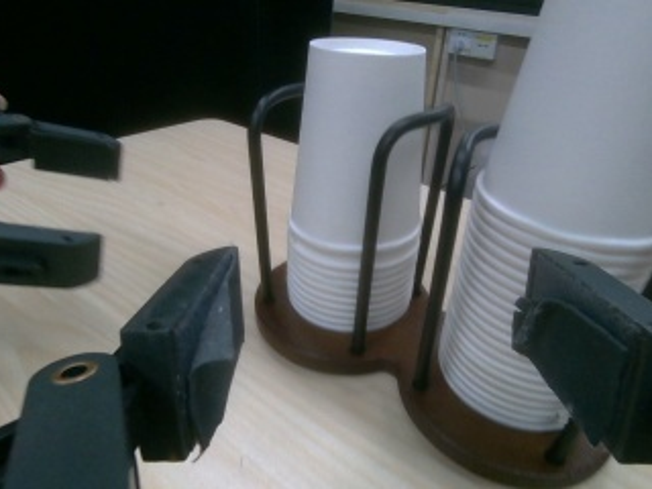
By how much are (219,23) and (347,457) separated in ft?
4.132

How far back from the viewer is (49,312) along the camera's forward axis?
0.270 m

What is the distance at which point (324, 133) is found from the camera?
0.198m

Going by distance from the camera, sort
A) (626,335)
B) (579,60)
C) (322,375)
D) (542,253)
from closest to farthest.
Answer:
(626,335)
(542,253)
(579,60)
(322,375)

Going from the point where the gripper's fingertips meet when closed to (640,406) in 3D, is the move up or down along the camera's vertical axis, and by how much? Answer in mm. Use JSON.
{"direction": "down", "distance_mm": 18}

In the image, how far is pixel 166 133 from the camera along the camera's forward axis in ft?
1.777

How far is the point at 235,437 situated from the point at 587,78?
196mm

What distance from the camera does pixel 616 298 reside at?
0.072 metres

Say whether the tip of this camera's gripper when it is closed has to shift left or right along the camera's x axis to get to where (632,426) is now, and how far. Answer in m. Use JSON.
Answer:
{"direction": "right", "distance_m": 0.035}

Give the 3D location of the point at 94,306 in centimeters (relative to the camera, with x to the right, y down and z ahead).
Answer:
(-14.1, 3.8, 27.5)

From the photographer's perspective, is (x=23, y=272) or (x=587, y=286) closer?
(x=587, y=286)

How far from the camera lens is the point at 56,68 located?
40.58 inches

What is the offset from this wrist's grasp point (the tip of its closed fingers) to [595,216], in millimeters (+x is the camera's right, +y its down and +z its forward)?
(73, -15, 25)

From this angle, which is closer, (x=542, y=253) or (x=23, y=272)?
(x=542, y=253)

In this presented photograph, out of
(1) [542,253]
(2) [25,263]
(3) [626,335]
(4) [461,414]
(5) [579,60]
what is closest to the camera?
(3) [626,335]

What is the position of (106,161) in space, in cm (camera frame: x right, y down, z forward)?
(-11.5, -4.3, 23.7)

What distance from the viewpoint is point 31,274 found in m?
0.164

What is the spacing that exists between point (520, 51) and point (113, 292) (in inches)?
59.43

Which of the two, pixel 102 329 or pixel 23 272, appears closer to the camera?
pixel 23 272

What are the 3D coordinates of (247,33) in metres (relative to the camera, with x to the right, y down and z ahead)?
(-0.221, -0.597, 1.259)

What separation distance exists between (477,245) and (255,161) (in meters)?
0.110

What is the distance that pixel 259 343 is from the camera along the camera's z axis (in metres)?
0.251

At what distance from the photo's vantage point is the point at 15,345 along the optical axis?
24.8 cm

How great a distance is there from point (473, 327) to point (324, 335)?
0.085m

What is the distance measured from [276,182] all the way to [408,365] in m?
0.255

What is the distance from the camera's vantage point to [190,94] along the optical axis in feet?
4.079

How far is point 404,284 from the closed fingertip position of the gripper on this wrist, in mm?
132
